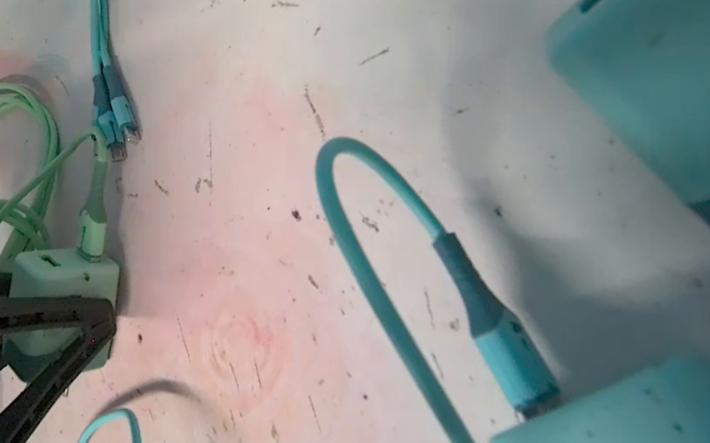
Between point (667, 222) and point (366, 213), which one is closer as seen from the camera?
point (667, 222)

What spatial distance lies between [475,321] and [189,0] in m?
0.153

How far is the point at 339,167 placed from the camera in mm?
184

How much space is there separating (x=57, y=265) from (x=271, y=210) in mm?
95

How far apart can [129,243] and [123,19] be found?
0.094m

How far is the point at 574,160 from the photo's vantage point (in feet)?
0.497

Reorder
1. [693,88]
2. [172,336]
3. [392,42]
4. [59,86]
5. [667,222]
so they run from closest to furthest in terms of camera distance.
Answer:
[693,88] → [667,222] → [392,42] → [172,336] → [59,86]

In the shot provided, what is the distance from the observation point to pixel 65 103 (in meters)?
0.273

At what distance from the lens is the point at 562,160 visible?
153 mm

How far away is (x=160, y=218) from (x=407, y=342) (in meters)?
0.115

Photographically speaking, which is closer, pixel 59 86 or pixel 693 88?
pixel 693 88

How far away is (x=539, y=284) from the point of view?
6.16 inches

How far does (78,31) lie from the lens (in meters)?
0.265

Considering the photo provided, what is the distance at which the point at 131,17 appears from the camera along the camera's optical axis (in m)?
0.241

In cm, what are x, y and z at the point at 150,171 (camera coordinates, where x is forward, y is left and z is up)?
(23.4, 8.4, 1.8)

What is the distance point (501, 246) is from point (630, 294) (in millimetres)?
27

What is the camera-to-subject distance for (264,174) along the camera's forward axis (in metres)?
0.200

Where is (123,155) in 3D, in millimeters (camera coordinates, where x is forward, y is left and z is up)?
(243, 100, 26)

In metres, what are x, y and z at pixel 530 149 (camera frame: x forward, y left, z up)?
(0.156, -0.039, 0.017)

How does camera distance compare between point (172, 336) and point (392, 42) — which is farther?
point (172, 336)

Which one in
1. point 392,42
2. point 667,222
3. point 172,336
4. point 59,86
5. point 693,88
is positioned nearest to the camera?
point 693,88

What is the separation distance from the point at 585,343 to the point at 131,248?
0.549 feet

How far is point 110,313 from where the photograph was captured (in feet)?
0.691
